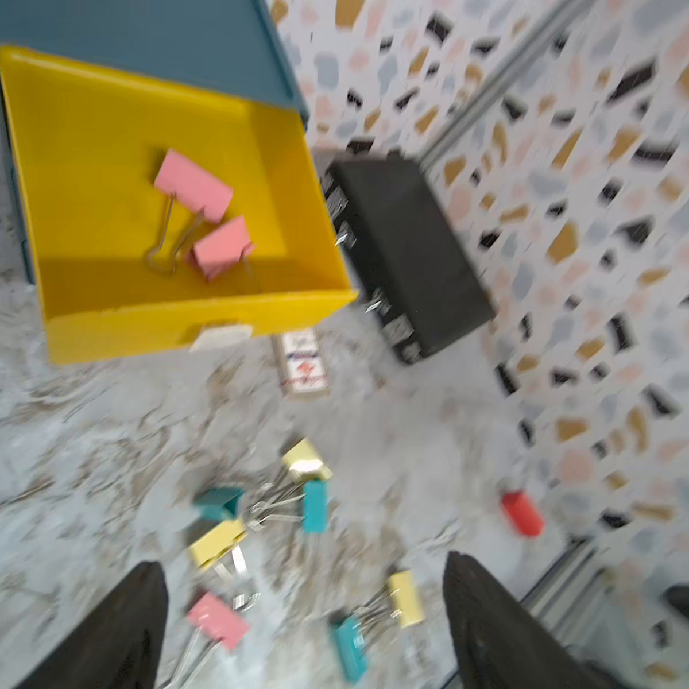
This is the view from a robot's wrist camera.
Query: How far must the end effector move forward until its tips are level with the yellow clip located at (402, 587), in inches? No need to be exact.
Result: About 9 inches along the axis.
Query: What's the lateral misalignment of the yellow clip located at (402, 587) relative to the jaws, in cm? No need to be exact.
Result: That's 11 centimeters to the right.
